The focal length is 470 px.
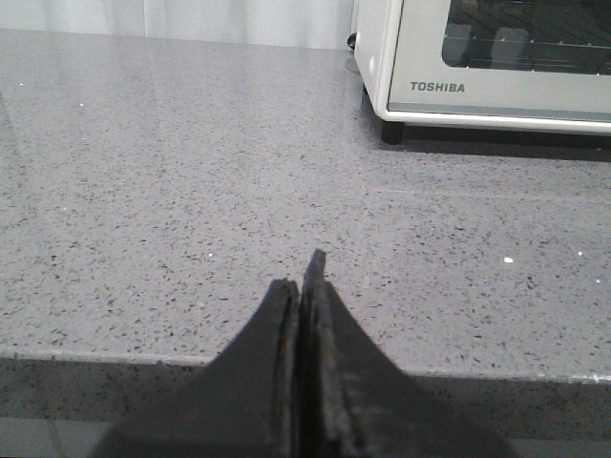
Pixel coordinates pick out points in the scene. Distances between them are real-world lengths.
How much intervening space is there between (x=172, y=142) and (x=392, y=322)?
0.24 meters

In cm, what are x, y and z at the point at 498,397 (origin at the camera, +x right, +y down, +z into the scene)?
(7.6, 7.5, 18.7)

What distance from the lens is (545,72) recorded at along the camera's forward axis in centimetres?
35.5

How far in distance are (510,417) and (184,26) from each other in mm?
691

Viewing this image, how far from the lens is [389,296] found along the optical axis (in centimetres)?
22.3

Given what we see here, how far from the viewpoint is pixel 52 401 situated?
7.40 inches

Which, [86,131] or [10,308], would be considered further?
[86,131]

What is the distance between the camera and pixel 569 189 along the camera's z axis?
33.1cm

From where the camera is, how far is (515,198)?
31.6 centimetres

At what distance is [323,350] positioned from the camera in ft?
0.28

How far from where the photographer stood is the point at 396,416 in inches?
2.48

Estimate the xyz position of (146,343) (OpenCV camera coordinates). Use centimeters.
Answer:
(-6.4, 5.5, 19.0)

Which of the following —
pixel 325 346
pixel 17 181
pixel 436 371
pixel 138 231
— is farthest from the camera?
pixel 17 181

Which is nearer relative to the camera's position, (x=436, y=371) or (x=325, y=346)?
(x=325, y=346)

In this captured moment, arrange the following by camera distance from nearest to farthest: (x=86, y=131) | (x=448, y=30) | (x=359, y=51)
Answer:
(x=448, y=30) → (x=86, y=131) → (x=359, y=51)

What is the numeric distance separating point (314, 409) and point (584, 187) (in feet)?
1.07

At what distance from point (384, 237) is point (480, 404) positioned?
103 mm

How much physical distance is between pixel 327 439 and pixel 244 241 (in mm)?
196

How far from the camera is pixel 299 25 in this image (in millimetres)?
715

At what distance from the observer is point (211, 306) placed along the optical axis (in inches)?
8.26

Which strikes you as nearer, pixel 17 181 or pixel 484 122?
pixel 17 181

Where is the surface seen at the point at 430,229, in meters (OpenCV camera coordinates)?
(0.073, 0.013, 0.277)

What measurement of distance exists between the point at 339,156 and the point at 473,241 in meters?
0.13
